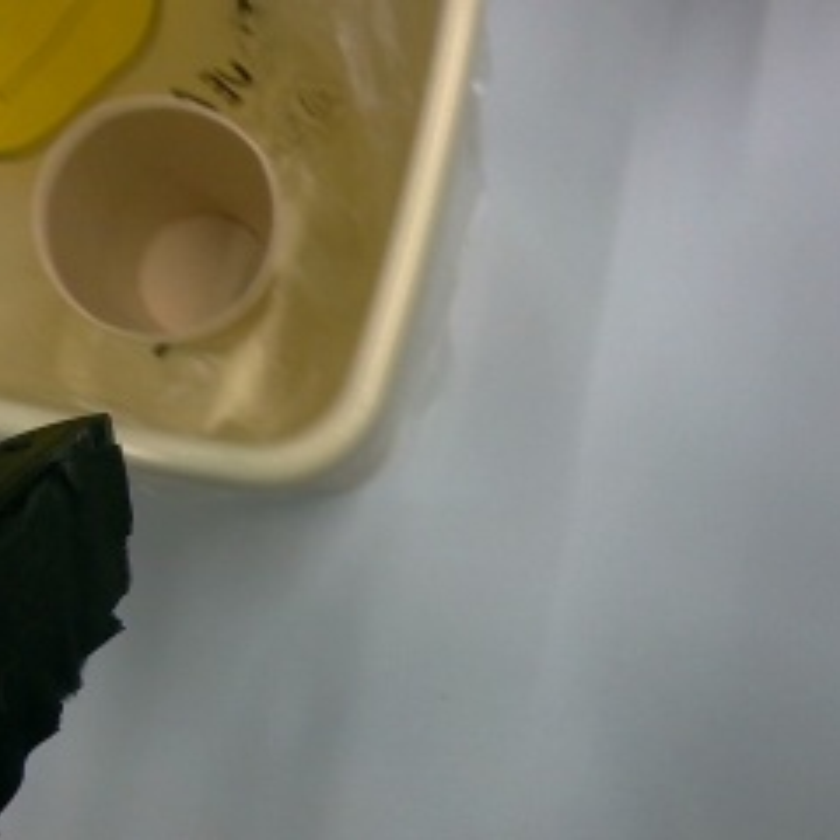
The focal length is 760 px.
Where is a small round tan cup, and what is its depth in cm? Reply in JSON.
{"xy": [155, 197], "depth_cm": 28.3}
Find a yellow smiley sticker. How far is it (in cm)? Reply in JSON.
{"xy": [12, 61], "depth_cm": 23.1}
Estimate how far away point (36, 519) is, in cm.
7.4
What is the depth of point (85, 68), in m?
0.247
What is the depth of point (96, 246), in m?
0.274
